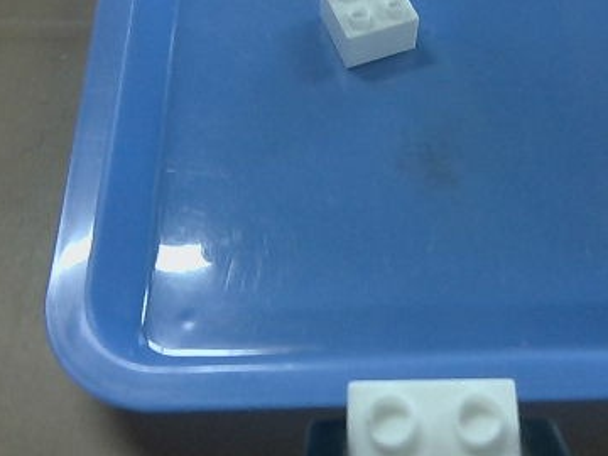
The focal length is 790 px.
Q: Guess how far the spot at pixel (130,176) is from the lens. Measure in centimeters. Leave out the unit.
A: 29.3
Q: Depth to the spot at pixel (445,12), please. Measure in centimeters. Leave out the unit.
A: 34.1
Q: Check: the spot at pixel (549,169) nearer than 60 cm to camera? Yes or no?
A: Yes.
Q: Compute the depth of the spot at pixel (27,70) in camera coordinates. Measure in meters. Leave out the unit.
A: 0.334
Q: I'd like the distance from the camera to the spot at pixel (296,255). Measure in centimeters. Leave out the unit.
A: 28.9
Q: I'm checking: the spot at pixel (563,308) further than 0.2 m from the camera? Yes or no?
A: Yes.
